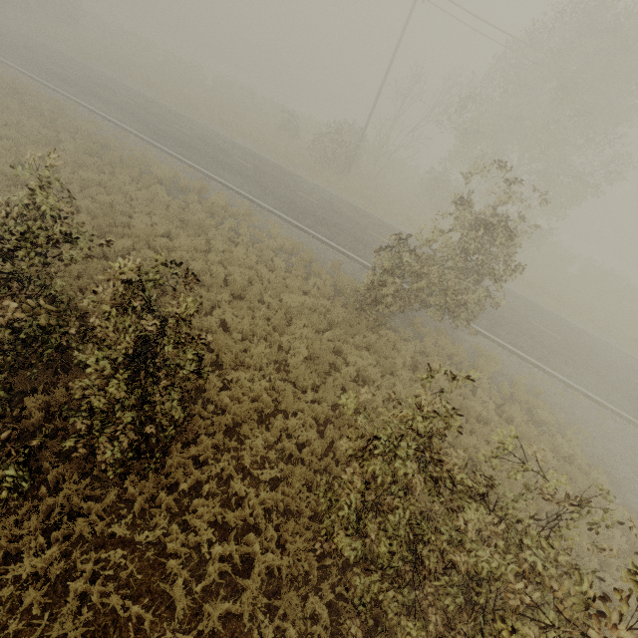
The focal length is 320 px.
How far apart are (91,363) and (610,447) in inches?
614

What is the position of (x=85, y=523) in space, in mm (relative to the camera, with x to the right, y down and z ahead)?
(-3704, 3246, 5055)

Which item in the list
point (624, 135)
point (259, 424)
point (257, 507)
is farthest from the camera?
point (624, 135)

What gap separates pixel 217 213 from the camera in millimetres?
14211

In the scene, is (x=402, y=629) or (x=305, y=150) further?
(x=305, y=150)

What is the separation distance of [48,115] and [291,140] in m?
18.8

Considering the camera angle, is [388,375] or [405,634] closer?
[405,634]

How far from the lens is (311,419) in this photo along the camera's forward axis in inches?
313

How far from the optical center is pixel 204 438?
6.71 metres

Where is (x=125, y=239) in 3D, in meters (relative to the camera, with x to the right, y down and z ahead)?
(-6.48, -2.65, 10.66)

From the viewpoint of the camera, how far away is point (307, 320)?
10703mm

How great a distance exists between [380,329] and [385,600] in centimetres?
848

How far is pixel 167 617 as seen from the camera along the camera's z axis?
4.84 meters

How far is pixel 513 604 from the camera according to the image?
3391 mm

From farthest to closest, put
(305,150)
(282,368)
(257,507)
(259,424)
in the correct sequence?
(305,150) → (282,368) → (259,424) → (257,507)

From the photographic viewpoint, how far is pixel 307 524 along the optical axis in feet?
19.5

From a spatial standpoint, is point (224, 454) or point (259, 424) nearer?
point (224, 454)

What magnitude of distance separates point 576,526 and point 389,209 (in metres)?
22.8

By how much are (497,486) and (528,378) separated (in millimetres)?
8897

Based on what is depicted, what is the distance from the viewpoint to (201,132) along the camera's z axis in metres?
22.2

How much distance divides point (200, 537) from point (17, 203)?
6.51m
